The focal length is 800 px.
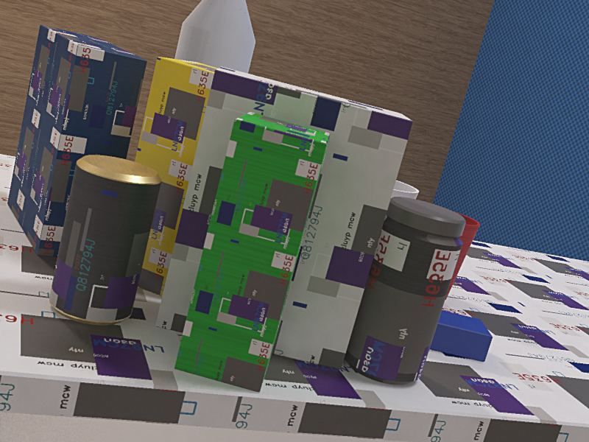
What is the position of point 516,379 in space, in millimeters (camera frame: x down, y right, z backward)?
(148, 208, -752)

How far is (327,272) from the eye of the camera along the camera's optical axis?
0.645 metres

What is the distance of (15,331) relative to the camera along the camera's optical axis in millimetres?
578

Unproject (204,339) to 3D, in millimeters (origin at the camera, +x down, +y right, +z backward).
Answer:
(85, -65, -578)

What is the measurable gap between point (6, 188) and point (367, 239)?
19.39 inches

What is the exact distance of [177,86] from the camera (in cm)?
69.0

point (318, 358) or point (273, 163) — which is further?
point (318, 358)

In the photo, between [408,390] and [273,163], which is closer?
[273,163]

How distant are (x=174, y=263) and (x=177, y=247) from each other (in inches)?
0.54

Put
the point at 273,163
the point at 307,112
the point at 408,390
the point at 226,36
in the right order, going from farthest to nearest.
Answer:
the point at 226,36 > the point at 408,390 > the point at 307,112 > the point at 273,163

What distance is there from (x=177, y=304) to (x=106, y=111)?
0.201 meters

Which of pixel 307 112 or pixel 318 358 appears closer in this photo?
pixel 307 112

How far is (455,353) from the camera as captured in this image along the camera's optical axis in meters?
0.770

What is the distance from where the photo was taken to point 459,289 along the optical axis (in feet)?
3.348

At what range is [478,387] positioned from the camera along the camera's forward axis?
2.324 ft

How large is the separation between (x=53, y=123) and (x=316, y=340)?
0.318 metres

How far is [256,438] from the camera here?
1.970 meters

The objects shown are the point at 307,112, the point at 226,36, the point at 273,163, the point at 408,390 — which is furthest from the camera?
the point at 226,36

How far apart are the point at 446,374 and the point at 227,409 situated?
233 millimetres

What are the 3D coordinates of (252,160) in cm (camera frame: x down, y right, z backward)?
(-4.2, -2.8, -54.9)

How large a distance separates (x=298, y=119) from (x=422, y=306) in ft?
0.585

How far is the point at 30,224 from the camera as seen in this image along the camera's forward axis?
777 millimetres

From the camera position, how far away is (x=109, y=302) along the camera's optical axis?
0.620 m
